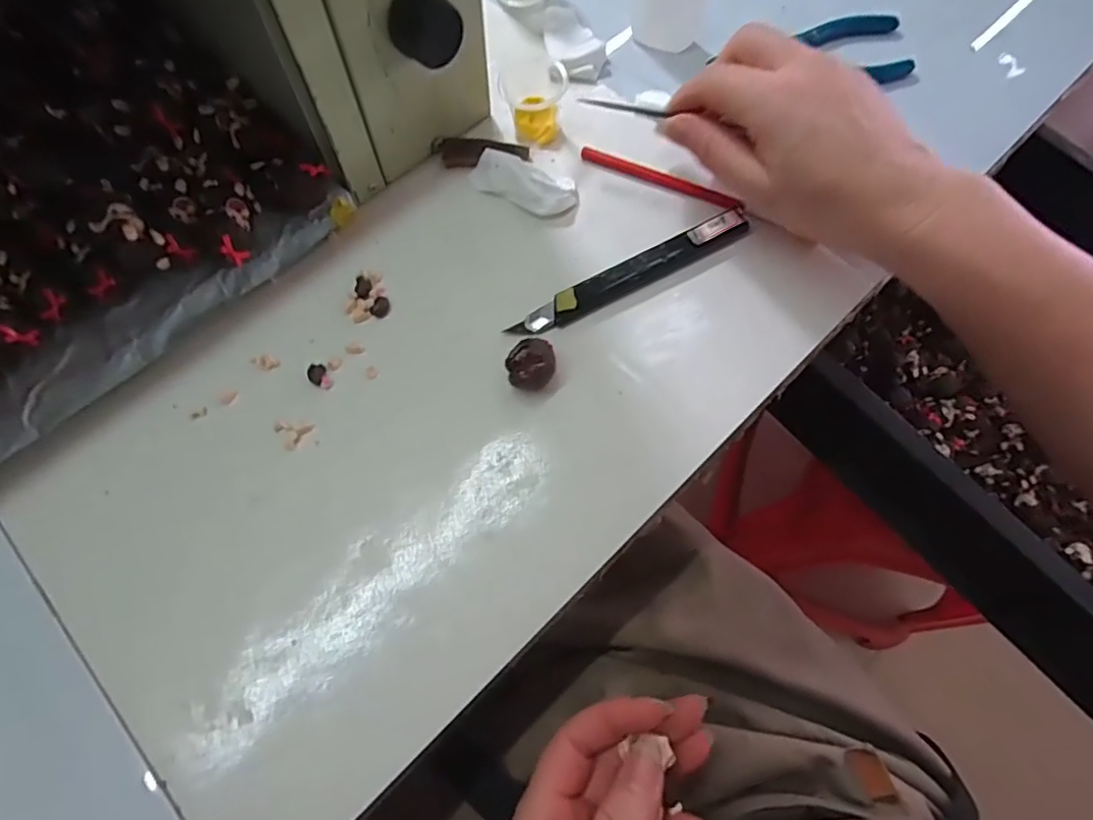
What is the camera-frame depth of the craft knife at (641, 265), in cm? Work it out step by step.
Edges: (508, 334), (746, 217)
Real span across the line of sight ~ 14.1 cm
Span in the image = sqrt((746 - 508)**2 + (334 - 217)**2) = 265 px
Focal length ~ 570 px
Depth = focal length * real span / span in the image = 570 * 14.1 / 265 = 30.3 cm
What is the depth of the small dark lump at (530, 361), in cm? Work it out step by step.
Edges: (530, 337), (530, 392)
Real span across the line of sight ~ 2.7 cm
Span in the image = 392 - 337 = 55 px
Depth = focal length * real span / span in the image = 570 * 2.7 / 55 = 28.0 cm
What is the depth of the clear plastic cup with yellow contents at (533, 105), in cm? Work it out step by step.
Edges: (540, 53), (540, 147)
Real span across the line of sight ~ 5.5 cm
Span in the image = 147 - 53 = 94 px
Depth = focal length * real span / span in the image = 570 * 5.5 / 94 = 33.4 cm
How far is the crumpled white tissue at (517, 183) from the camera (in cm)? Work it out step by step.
Edges: (477, 163), (577, 205)
Real span across the line of sight ~ 6.1 cm
Span in the image = sqrt((577 - 477)**2 + (205 - 163)**2) = 108 px
Depth = focal length * real span / span in the image = 570 * 6.1 / 108 = 32.2 cm
